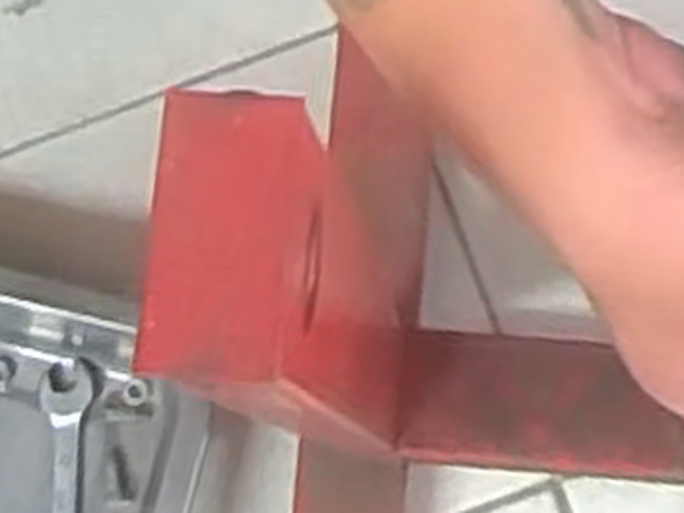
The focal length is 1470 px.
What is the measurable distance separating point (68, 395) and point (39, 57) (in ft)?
0.47

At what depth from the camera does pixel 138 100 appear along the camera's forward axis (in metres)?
0.61

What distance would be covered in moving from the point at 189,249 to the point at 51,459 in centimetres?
41.1

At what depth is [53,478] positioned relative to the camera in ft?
1.92

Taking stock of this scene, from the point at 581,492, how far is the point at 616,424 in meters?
0.12

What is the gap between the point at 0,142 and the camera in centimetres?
61.6

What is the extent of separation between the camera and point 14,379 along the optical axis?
59.6 centimetres

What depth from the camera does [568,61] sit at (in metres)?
0.33

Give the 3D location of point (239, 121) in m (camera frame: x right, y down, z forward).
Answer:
(-0.014, -0.018, 0.199)

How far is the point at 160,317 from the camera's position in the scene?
19.5cm

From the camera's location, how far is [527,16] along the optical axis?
1.039 ft

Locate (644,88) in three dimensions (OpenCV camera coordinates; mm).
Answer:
(72, -40, 350)

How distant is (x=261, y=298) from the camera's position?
0.645 feet

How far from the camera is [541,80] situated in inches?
12.78

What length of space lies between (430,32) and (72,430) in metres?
0.33

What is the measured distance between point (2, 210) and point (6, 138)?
1.23 inches

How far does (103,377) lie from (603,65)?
0.31m

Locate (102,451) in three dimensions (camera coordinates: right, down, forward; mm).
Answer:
(-96, 78, 588)
